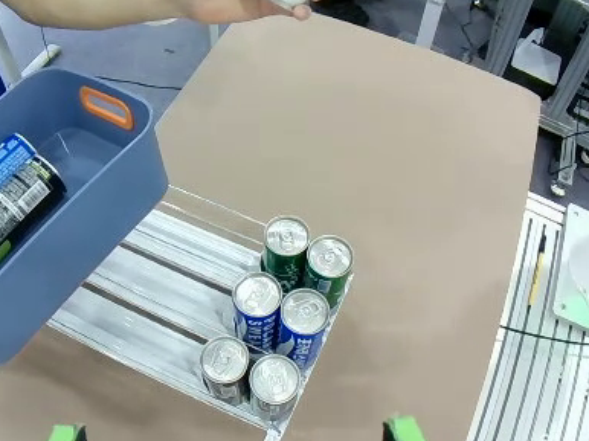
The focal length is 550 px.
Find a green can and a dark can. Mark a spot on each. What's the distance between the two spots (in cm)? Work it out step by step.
Green can: pixel (328, 255), depth ≈ 58.9 cm
Dark can: pixel (287, 234), depth ≈ 60.3 cm
Difference in the image plane ≈ 4.9 cm
Depth difference = 60.3 − 58.9 = 1.4 cm
Distance = √(difference in the image plane² + depth difference²) = √(4.9² + 1.4²) = 5.1 cm
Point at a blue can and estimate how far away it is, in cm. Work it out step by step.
Position in the image: (257, 295)
Edges: (235, 312), (278, 312)
Span in the image = 278 − 235 = 43 px
Real span ≈ 4.4 cm
Depth = focal length × real span ÷ span in the image = 550 × 4.4 ÷ 43 = 56.3 cm
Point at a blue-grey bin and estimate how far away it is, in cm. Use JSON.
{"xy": [87, 125], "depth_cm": 58.6}
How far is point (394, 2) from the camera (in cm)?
237.6
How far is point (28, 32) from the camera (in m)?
2.299
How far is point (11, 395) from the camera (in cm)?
66.6
